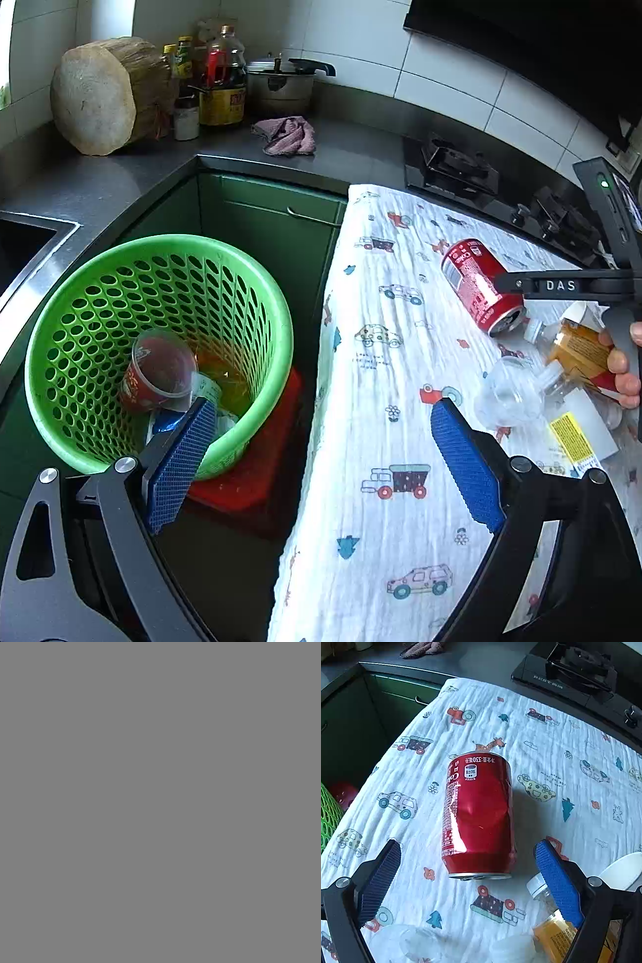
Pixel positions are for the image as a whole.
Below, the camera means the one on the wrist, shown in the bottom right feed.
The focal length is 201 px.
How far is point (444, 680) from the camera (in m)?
0.40
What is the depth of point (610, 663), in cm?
39.0
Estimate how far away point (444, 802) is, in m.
0.18
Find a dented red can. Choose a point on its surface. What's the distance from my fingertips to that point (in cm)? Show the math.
Where the fingertips would meet: pixel (468, 844), depth ≈ 12.9 cm
Dented red can: pixel (479, 815), depth ≈ 15.4 cm
Forward = object depth - fingertip depth = 15.4 - 12.9 = 2.5 cm
Right of the fingertips ≈ 0.8 cm
Down from the fingertips ≈ -1.6 cm
Straight-line distance = √(forward² + right² + down²) = √(2.5² + 0.8² + (-1.6)²) = 3.1 cm
